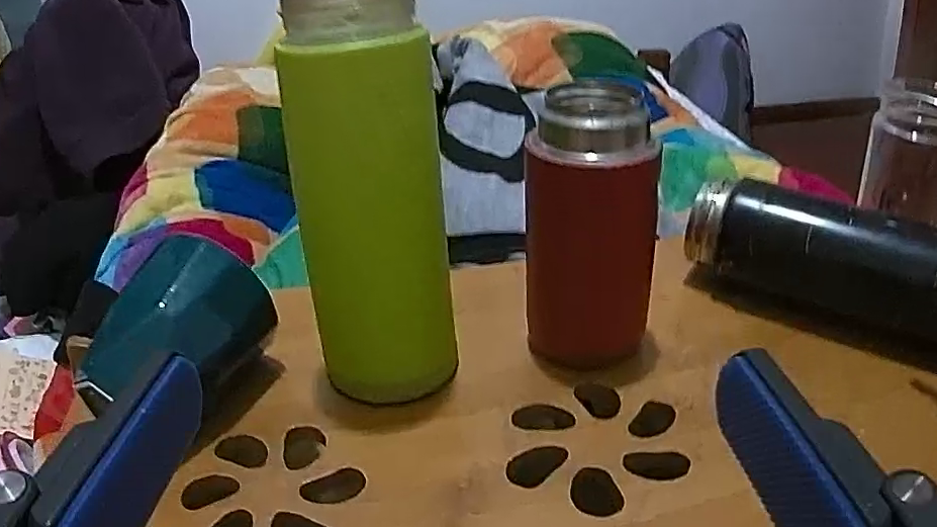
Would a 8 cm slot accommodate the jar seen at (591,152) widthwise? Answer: Yes.
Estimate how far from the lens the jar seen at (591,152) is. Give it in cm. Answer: 24.3 cm.
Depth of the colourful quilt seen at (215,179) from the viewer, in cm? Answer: 69.2 cm.
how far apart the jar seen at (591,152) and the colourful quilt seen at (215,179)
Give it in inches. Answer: 22.2 in.
